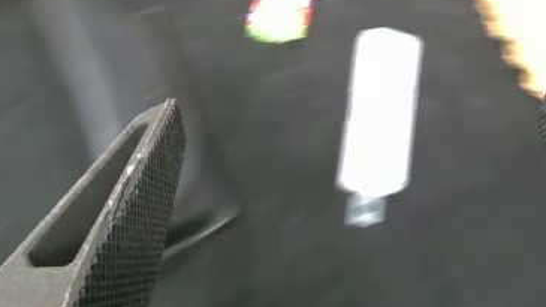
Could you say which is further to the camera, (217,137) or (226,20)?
(226,20)

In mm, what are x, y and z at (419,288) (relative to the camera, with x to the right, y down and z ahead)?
(59, 54, 193)

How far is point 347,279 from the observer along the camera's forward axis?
0.651 feet

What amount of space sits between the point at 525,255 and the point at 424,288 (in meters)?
0.045

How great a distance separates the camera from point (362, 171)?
0.219 metres

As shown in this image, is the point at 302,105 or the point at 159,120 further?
the point at 302,105

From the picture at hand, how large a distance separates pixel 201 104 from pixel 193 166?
3.5 cm

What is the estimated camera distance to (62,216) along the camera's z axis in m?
0.087

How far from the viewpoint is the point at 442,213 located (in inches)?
8.02

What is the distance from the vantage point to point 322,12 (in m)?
0.261

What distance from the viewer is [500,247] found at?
0.641 ft

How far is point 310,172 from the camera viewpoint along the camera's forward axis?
0.220m

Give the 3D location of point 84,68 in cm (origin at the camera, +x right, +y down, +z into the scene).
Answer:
(-9.1, -4.2, 24.3)

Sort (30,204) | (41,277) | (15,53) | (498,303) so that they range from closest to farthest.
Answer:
(41,277), (498,303), (30,204), (15,53)

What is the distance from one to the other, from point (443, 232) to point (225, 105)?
0.118 m

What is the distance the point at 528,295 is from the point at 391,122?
3.74 inches

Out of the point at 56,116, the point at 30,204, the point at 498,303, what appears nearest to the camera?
the point at 498,303

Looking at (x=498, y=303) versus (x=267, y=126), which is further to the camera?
(x=267, y=126)

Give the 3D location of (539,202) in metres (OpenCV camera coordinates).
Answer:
(0.117, 0.022, 0.202)

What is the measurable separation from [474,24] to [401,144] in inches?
3.29

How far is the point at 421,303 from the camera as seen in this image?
0.626 feet

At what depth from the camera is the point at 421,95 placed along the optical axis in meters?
0.232

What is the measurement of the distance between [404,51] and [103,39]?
15.4 centimetres
